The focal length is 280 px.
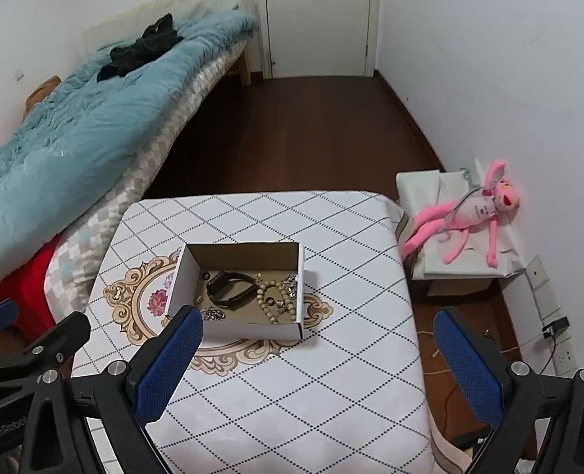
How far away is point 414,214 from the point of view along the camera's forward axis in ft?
2.609

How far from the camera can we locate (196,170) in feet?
4.339

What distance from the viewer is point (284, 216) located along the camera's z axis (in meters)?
0.503

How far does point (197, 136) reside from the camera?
153.5cm

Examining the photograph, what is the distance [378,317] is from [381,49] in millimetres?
2115

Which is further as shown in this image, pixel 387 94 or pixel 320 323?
pixel 387 94

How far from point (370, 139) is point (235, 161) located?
0.723 meters

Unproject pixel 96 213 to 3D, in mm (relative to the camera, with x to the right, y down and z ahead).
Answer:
(-456, -51, 528)

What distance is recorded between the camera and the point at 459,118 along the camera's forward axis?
88.6cm

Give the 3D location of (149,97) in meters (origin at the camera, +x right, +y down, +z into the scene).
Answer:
(-0.438, -0.411, 0.677)

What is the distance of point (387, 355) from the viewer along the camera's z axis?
1.104ft

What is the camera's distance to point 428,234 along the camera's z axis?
72.9 centimetres

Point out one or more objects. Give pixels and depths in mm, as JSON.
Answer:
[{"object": "pink plush toy", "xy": [464, 211], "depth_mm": 715}]

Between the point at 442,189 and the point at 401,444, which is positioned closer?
the point at 401,444

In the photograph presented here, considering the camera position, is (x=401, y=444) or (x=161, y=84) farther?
(x=161, y=84)

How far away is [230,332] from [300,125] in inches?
55.55

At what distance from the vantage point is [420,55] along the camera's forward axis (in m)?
1.109

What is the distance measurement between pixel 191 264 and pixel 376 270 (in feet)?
0.941
